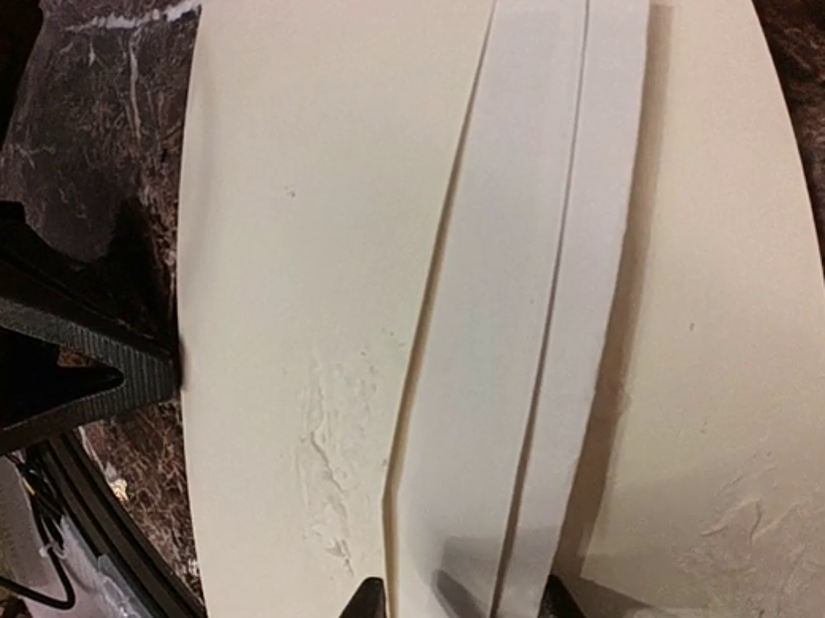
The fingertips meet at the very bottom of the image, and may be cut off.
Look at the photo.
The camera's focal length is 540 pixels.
distance, fingertips to the envelope (metres) ... 0.105
the paper located at 464,441 height off gripper centerline, wrist view (metres; count down as positive) ... -0.027
end effector to the paper located at 464,441 axial (metres) ... 0.016
